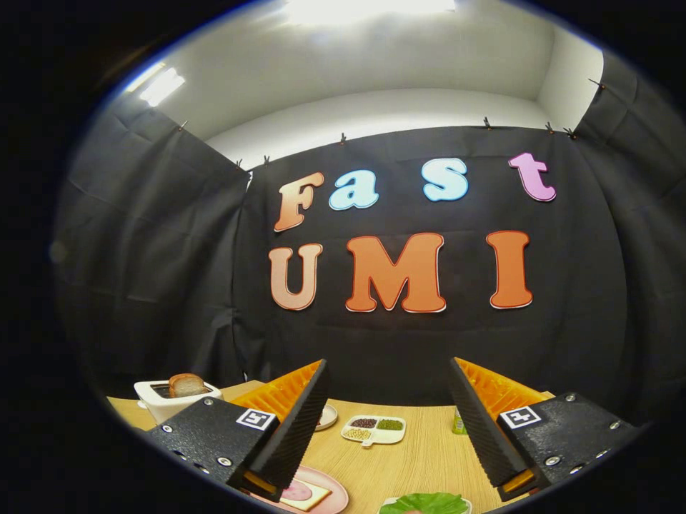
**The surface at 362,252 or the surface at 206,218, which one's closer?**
the surface at 362,252

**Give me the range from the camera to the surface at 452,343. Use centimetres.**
63.8 cm

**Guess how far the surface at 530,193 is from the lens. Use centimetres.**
68.6 cm

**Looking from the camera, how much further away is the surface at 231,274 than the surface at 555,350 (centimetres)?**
73.3 cm

